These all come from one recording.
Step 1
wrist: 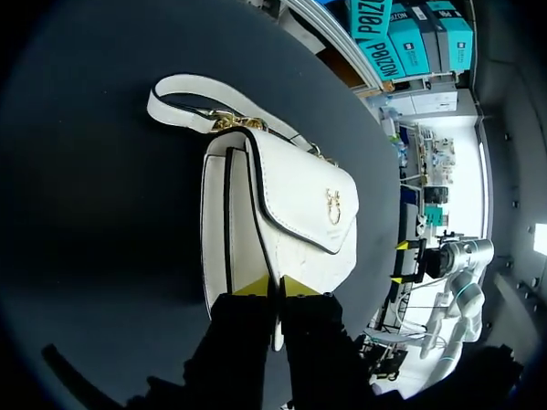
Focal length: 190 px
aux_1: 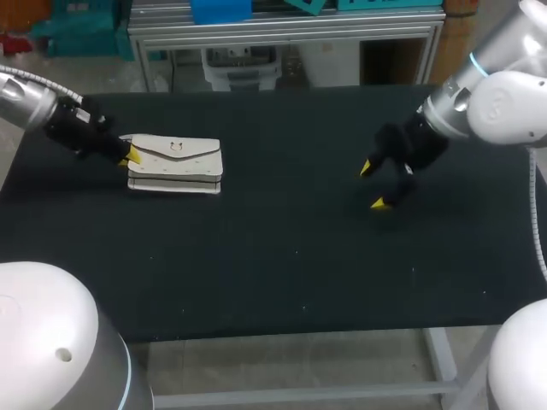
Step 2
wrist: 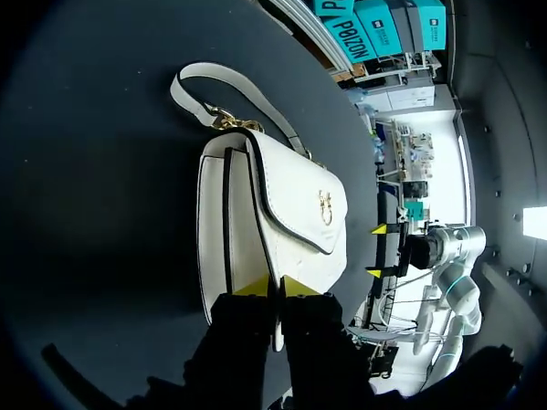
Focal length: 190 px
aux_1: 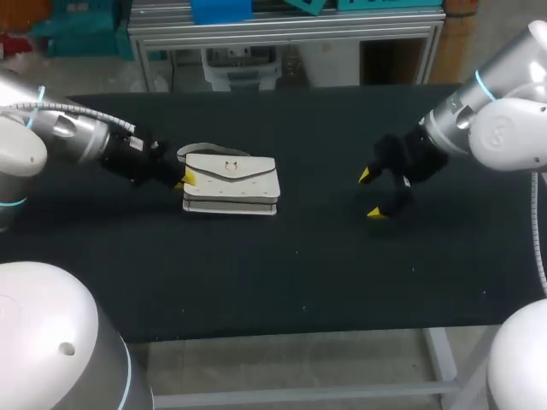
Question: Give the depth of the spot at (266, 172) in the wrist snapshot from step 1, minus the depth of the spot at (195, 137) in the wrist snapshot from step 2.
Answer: -1.6 in

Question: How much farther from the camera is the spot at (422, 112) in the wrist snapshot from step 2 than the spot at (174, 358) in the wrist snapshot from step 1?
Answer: 114.3 in

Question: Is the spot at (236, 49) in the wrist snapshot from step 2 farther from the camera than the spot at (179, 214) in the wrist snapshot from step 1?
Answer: Yes

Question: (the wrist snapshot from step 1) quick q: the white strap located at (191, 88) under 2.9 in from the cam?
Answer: No

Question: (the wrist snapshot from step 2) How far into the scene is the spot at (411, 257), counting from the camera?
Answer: Approx. 14.1 in

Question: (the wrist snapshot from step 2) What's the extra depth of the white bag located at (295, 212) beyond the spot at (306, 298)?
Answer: Approx. 1.6 in

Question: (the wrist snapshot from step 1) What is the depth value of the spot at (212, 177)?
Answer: Approx. 5.4 in

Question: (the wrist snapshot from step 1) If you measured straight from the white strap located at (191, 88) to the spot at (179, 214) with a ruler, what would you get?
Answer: Approx. 4.4 in

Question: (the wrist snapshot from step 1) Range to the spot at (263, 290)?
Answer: Approx. 3.8 in

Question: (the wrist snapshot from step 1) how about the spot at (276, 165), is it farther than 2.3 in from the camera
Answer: Yes

